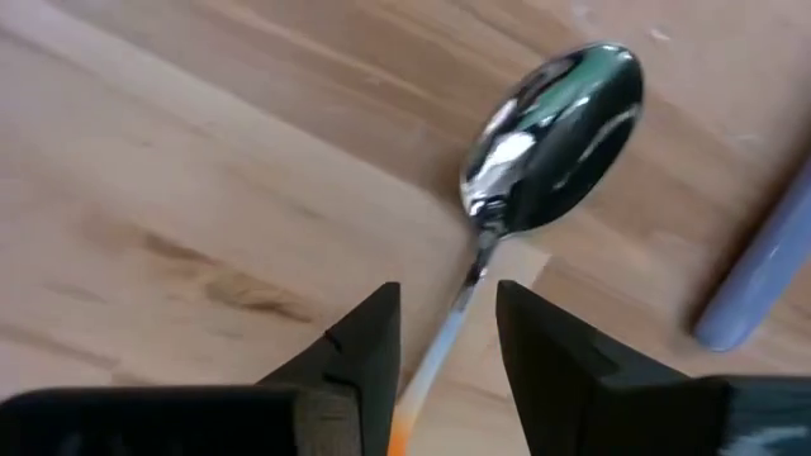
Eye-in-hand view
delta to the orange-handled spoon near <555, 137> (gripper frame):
right by 2.6 centimetres / up by 4.0 centimetres / forward by 1.1 centimetres
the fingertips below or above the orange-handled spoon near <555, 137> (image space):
below
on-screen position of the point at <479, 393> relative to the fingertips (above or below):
below
